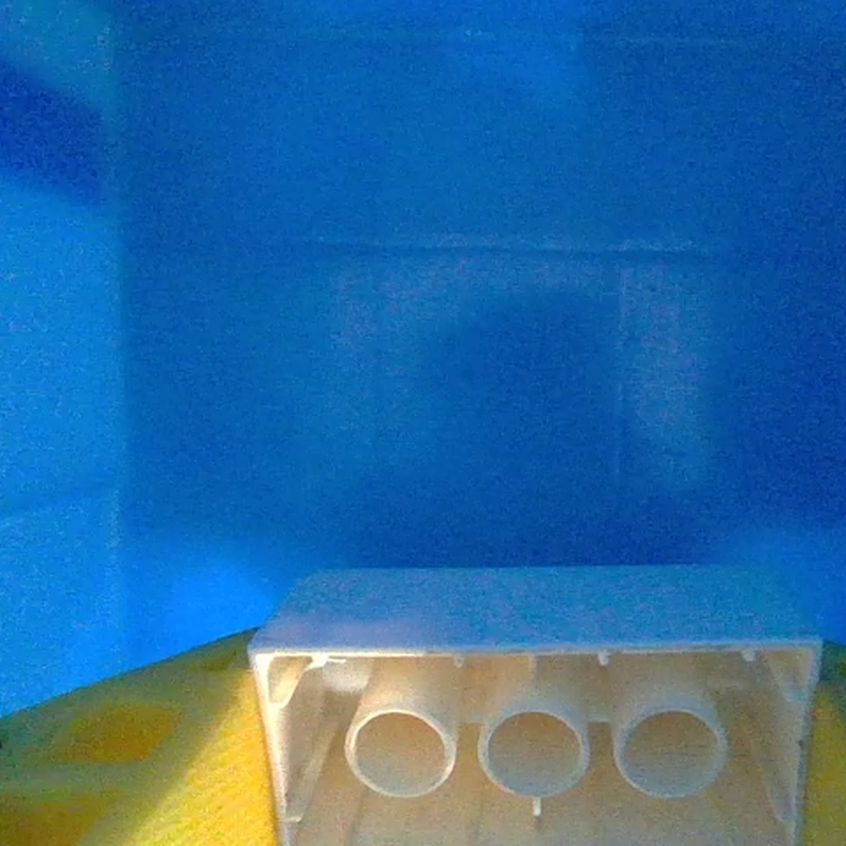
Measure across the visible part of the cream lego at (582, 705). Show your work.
Physical span ≈ 6.4 cm
Edge pixels: (261, 705), (809, 705)
Apparent span = 809 − 261 = 548 px
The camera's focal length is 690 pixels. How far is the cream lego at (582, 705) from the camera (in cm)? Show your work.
Distance = focal length × physical span / apparent span = 690 × 6.4 / 548 = 8.1 cm
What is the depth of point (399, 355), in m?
0.113
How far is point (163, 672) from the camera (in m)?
0.077
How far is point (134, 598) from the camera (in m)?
0.116
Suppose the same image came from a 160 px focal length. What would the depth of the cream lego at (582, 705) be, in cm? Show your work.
Distance = focal length × physical span / apparent span = 160 × 6.4 / 548 = 1.9 cm
